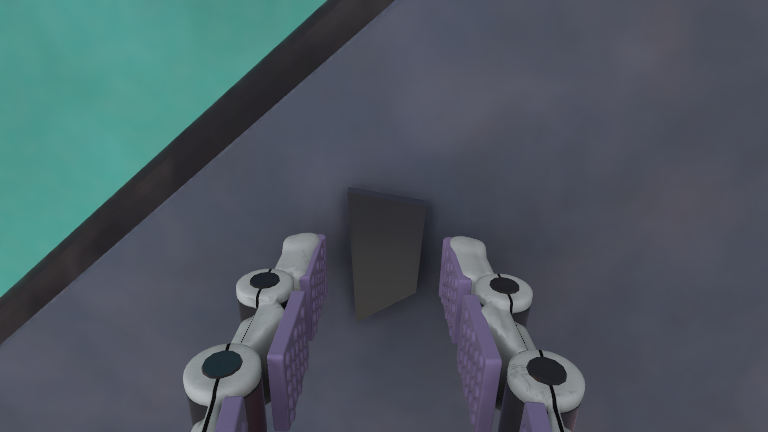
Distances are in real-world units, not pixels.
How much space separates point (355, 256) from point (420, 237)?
0.94 inches

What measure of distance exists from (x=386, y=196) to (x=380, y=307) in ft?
0.14

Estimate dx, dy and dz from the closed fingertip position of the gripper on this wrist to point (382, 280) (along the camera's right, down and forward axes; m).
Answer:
(-0.001, -0.001, 0.025)

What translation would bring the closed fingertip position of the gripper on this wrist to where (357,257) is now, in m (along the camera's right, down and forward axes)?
(-0.009, -0.009, 0.022)

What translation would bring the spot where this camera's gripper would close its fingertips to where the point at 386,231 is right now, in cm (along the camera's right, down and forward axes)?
(0.1, -1.8, 1.9)

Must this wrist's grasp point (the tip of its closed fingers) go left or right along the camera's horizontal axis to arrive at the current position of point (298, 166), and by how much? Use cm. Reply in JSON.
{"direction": "left", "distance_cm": 2.9}

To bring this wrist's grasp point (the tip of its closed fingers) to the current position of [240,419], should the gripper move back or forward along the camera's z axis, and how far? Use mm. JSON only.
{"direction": "back", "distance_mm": 56}

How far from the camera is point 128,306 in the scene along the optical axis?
0.17 metres

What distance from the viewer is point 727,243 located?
165 mm

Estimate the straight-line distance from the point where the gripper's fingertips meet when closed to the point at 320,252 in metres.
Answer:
0.02

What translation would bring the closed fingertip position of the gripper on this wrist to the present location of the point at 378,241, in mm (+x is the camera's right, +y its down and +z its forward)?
(-2, -15, 20)

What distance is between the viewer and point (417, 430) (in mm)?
196

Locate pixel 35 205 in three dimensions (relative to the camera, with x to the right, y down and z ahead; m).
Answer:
(-0.849, -0.026, 1.109)

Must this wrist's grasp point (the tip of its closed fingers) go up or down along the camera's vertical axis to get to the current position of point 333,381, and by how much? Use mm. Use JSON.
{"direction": "down", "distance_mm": 44}

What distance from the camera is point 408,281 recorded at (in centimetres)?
16.4

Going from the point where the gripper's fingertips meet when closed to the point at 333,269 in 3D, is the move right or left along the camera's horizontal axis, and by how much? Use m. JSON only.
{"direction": "left", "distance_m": 0.019}

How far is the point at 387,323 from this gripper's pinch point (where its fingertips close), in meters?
0.04

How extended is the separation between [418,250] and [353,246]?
0.02 m

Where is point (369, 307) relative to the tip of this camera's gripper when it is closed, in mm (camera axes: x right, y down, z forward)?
(-5, 10, 29)

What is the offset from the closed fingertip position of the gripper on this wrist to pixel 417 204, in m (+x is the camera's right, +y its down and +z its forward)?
(0.011, -0.028, 0.015)
